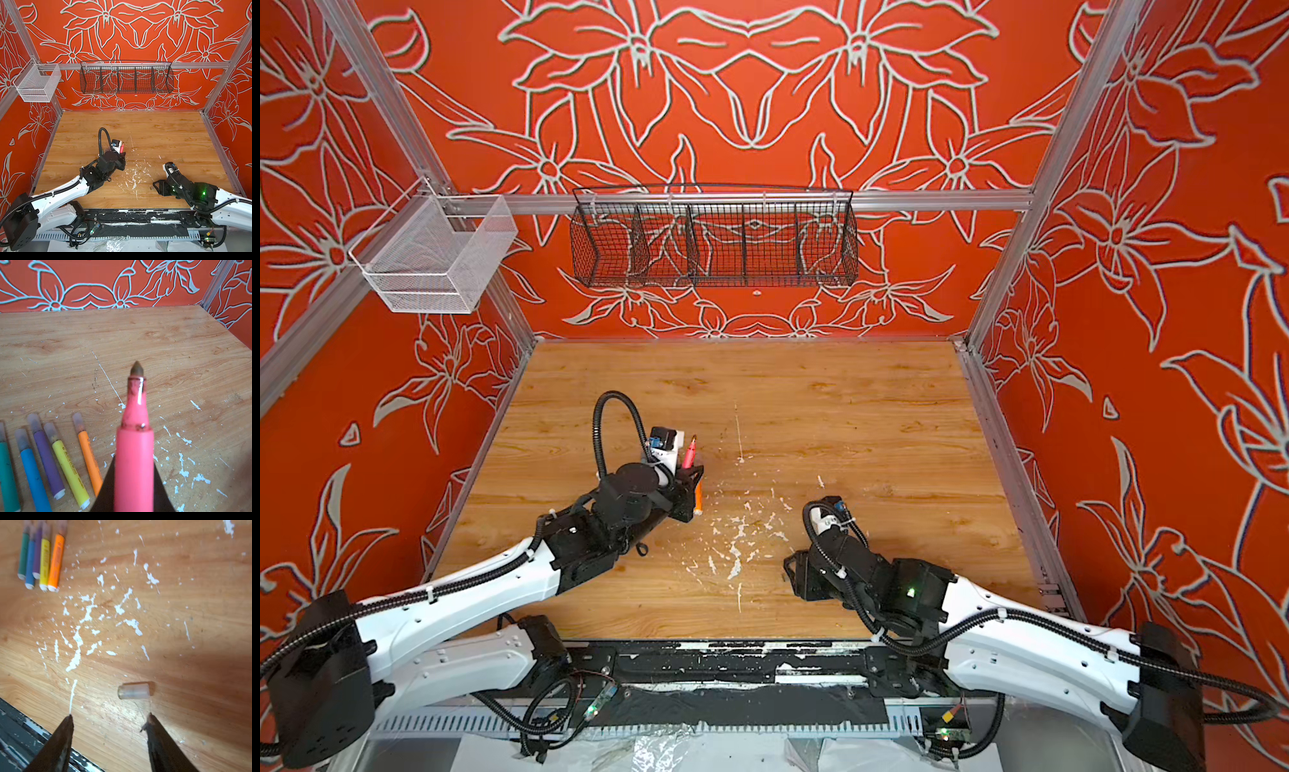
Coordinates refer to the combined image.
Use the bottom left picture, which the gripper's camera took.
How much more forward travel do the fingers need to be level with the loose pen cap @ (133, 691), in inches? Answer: Roughly 2.3 in.
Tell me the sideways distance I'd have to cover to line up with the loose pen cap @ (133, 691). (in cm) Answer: Close to 2.9 cm to the right.
